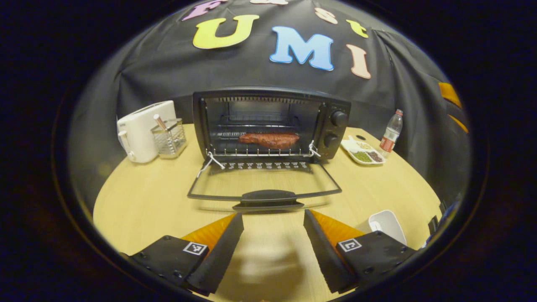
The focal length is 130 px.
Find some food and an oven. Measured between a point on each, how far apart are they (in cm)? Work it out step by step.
Food: pixel (275, 141), depth ≈ 31.2 cm
Oven: pixel (297, 135), depth ≈ 32.8 cm
Difference across the image ≈ 5.9 cm
Depth difference = 32.8 - 31.2 = 1.6 cm
Distance = √(difference across the image² + depth difference²) = √(5.9² + 1.6²) = 6.1 cm
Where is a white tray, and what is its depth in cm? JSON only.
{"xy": [349, 145], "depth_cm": 44.9}
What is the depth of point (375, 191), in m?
0.266
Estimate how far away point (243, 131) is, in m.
0.406
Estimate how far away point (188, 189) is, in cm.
26.0
